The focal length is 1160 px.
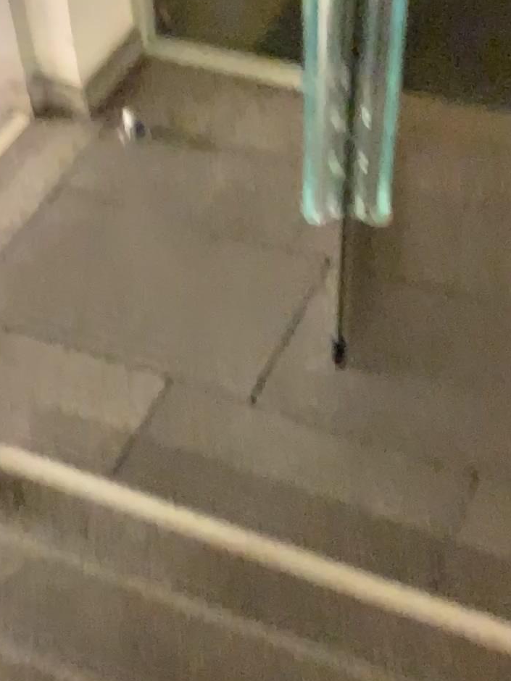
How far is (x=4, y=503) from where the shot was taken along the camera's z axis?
2523mm

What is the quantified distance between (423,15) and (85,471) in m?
2.25

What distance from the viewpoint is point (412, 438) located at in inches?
110

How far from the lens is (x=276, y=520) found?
8.63 ft

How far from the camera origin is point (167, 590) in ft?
7.33

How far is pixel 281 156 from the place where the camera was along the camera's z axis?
3572mm

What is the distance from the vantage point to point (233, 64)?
3.92m

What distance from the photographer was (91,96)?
3796mm

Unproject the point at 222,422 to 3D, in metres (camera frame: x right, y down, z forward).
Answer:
(-0.08, 0.20, 2.85)

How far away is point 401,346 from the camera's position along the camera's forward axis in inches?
119

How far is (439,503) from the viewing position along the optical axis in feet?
8.76

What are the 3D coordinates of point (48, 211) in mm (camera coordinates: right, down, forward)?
(-614, -383, 3449)

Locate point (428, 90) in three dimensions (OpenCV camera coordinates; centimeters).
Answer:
(55, -80, 379)
